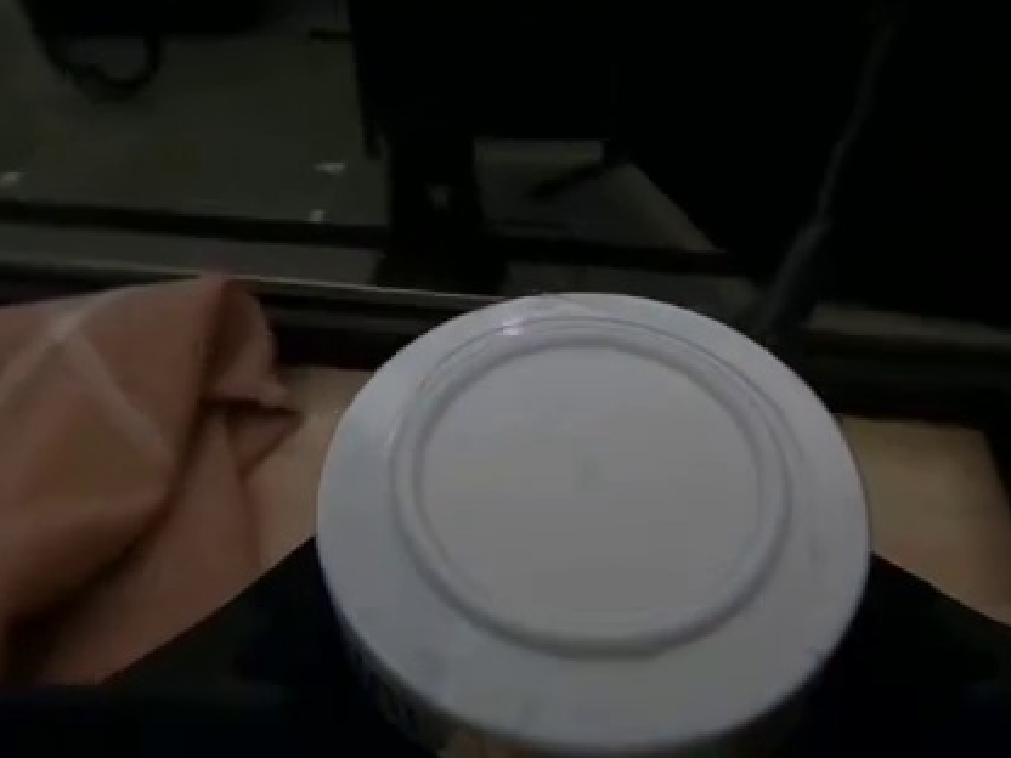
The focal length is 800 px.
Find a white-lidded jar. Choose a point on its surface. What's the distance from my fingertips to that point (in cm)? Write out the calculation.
Where the fingertips would meet: at (577, 523), depth ~ 10.9 cm
White-lidded jar: at (594, 518), depth ~ 7.1 cm
Forward = object depth - fingertip depth = 7.1 - 10.9 = -3.8 cm
Right of the fingertips ~ -0.2 cm
Down from the fingertips ~ -0.7 cm
Straight-line distance = sqrt(forward**2 + right**2 + down**2) = sqrt((-3.8)**2 + (-0.2)**2 + (-0.7)**2) = 3.9 cm
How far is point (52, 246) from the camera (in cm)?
161.9
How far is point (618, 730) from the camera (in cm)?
6.1
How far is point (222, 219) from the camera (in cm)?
167.2
